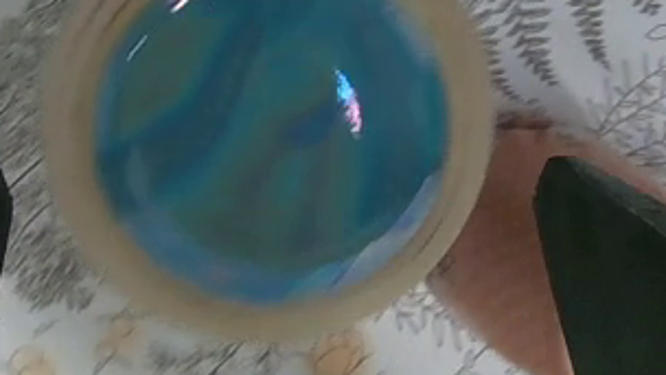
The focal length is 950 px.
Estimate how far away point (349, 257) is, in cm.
17.1
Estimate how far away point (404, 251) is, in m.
0.173
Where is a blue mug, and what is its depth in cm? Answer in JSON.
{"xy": [263, 95], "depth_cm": 16.5}
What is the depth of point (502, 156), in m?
0.261
